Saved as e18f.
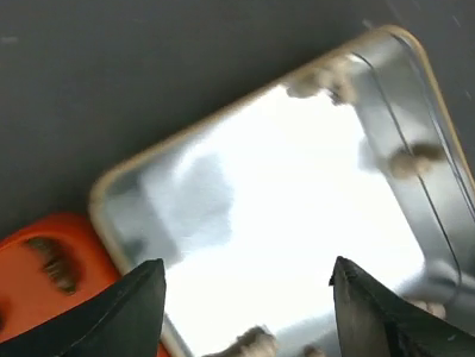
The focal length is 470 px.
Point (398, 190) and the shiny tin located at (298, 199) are 2.7 inches apart.
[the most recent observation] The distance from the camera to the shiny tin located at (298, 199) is 11.1 inches.
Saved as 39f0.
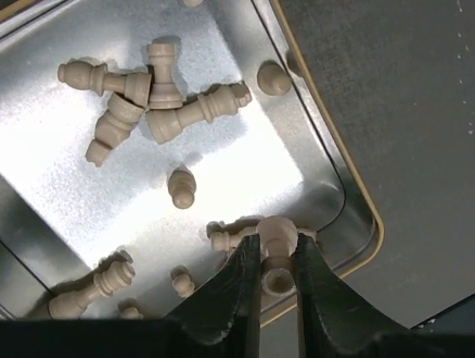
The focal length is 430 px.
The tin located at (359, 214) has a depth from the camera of 9.7 inches.
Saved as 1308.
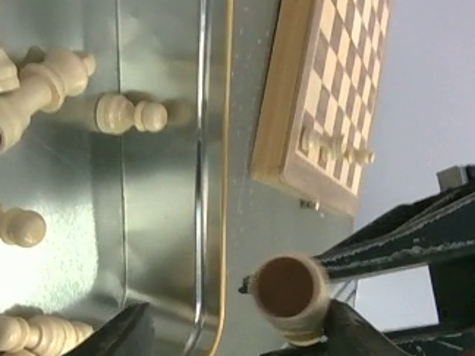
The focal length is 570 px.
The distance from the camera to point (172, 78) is 9.2 inches.
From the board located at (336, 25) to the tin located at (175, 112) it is 10.8 inches.
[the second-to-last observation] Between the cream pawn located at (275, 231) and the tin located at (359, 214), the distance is 4.2 inches.
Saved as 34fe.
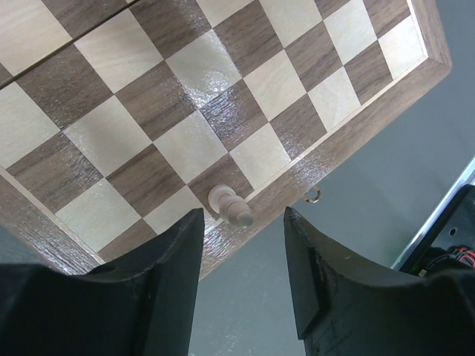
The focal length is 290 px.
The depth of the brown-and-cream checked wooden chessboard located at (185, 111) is 6.2 inches.
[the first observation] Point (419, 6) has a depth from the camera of 11.8 inches.
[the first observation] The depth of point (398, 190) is 11.7 inches.
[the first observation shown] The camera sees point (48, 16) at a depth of 9.8 inches.
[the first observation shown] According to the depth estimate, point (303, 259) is 11.1 inches from the camera.
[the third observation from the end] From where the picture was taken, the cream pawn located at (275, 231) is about 6.2 inches away.
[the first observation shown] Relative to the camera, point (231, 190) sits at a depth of 10.7 inches.
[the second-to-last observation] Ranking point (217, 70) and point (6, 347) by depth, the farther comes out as point (217, 70).
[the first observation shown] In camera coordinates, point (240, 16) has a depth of 10.8 inches.
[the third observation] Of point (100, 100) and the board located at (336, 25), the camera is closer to point (100, 100).
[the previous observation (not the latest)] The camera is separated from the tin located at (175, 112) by 9.3 inches.
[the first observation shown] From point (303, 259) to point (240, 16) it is 5.8 inches.
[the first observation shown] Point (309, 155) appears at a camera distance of 11.1 inches.
